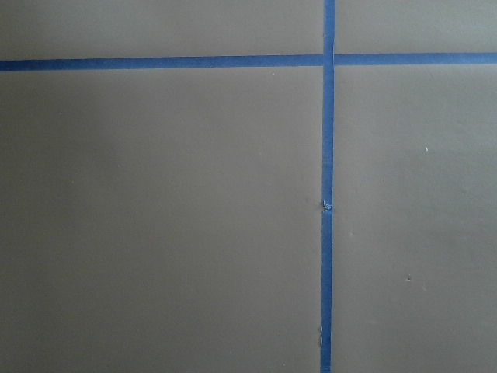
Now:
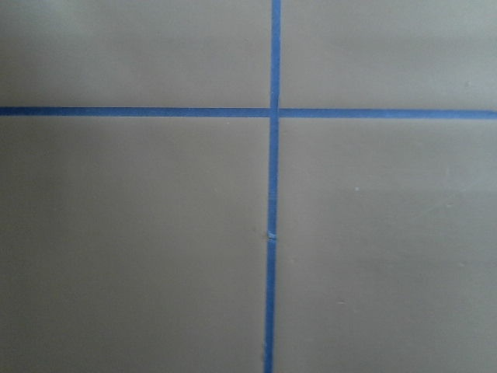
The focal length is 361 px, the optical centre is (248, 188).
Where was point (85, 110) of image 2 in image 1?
[101, 63]
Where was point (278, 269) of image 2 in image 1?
[335, 244]
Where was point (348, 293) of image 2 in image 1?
[415, 269]
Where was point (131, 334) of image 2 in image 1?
[168, 322]
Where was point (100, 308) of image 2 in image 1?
[131, 293]
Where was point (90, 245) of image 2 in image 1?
[116, 222]
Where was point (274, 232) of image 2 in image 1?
[330, 202]
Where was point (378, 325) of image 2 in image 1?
[449, 304]
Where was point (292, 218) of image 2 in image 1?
[351, 185]
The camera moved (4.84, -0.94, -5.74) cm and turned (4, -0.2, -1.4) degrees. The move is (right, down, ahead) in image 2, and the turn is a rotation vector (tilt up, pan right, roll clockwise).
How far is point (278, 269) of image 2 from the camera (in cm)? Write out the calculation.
In image 1: (335, 244)
Lens distortion: small
With the camera's turn undone = (335, 244) rotated by (-4, 0.2, 1.4) degrees = (336, 272)
Disparity in x = 336 − 278 = 58 px
Pixels from centre = 336 − 248 = 88 px
Depth = (focal length × move right − pixels from centre × move ahead) ÷ disparity = (361 × 4.84 − 88 × (-5.74)) ÷ 58 = (1747.24 − (-505.12)) ÷ 58 = 2252.36 ÷ 58 = 38.8 cm
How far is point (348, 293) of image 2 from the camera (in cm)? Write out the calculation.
In image 1: (415, 269)
Lens distortion: small
With the camera's turn undone = (415, 269) rotated by (-4, 0.2, 1.4) degrees = (417, 300)
Disparity in x = 417 − 348 = 69 px
Pixels from centre = 417 − 248 = 169 px
Depth = (focal length × move right − pixels from centre × move ahead) ÷ disparity = (361 × 4.84 − 169 × (-5.74)) ÷ 69 = (1747.24 − (-970.06)) ÷ 69 = 2717.3 ÷ 69 = 39.4 cm
